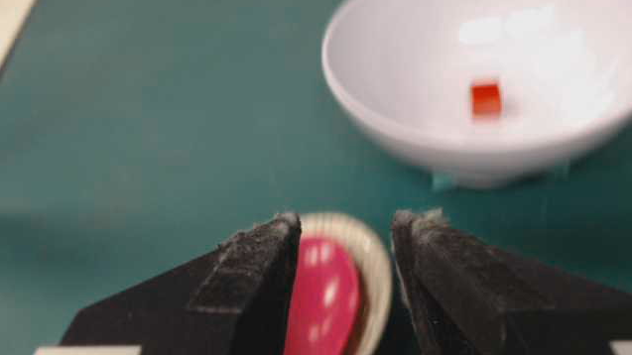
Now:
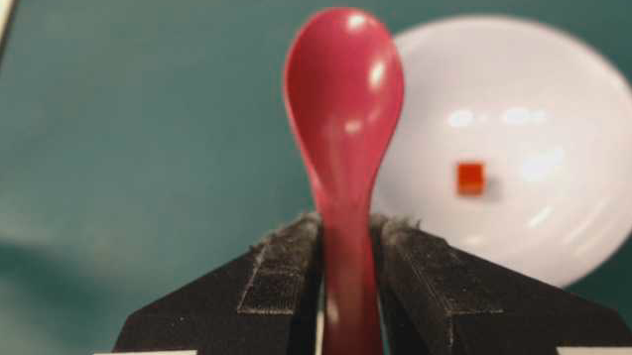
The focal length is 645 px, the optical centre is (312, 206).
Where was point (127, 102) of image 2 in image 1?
[128, 86]
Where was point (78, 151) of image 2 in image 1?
[76, 128]
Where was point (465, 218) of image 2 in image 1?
[485, 137]
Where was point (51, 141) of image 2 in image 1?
[48, 123]
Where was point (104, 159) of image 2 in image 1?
[102, 132]
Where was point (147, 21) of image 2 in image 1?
[150, 23]
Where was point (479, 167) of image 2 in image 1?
[494, 84]
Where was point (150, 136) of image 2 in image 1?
[150, 110]
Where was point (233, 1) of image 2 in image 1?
[235, 2]
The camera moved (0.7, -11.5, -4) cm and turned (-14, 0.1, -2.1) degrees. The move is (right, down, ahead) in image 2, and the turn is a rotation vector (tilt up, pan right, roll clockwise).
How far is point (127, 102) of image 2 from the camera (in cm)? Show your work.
Match in image 1: (128, 86)
Lens distortion: small
With the camera's turn undone = (128, 86) rotated by (14, -0.1, 2.1) degrees = (120, -96)
Disparity in y = -96 − 102 = -198 px
Pixels from centre = -96 − 206 = -302 px
Depth = (focal length × move down − pixels from centre × move ahead) / disparity = (645 × (-11.5) − (-302) × (-4)) / (-198) = (-7417.5 − 1208) / (-198) = -8625.5 / (-198) = 43.6 cm
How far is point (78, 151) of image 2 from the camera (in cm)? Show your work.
Match in image 1: (76, 128)
Lens distortion: small
With the camera's turn undone = (76, 128) rotated by (14, -0.1, 2.1) degrees = (66, -50)
Disparity in y = -50 − 151 = -201 px
Pixels from centre = -50 − 206 = -256 px
Depth = (focal length × move down − pixels from centre × move ahead) / disparity = (645 × (-11.5) − (-256) × (-4)) / (-201) = (-7417.5 − 1024) / (-201) = -8441.5 / (-201) = 42.0 cm
